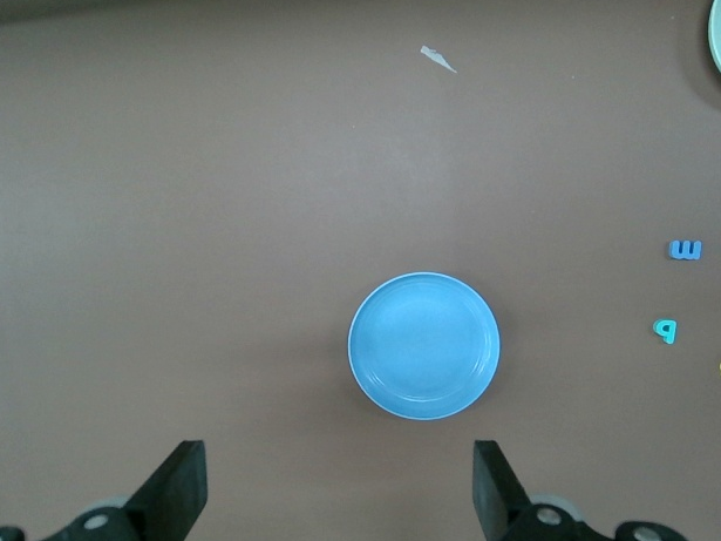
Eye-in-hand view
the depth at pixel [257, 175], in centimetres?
About 60.9 centimetres
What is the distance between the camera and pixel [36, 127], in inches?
About 24.4 inches
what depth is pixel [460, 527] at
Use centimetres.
About 63.3 centimetres
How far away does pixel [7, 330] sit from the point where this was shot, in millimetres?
About 648 millimetres
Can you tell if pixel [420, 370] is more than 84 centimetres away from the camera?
No
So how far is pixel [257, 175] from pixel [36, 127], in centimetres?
About 30.8 centimetres
